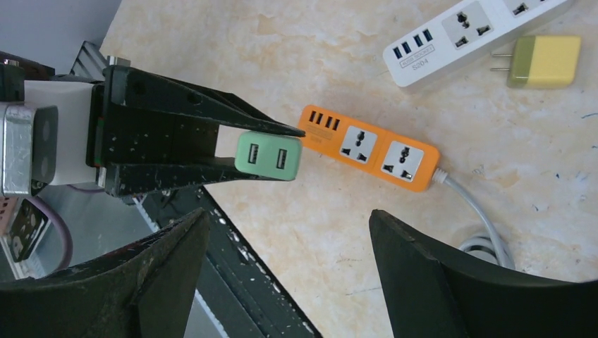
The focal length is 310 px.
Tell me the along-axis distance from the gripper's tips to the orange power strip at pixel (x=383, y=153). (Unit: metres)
approximately 0.138 m
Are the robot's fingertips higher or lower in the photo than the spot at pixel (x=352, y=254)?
higher
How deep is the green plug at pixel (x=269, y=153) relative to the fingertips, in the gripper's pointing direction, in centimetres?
approximately 5.1 cm
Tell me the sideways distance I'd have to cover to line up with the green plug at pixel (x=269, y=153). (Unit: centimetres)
left by 1.5 cm
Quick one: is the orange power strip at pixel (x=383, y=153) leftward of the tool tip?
no
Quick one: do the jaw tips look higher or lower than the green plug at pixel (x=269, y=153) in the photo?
lower
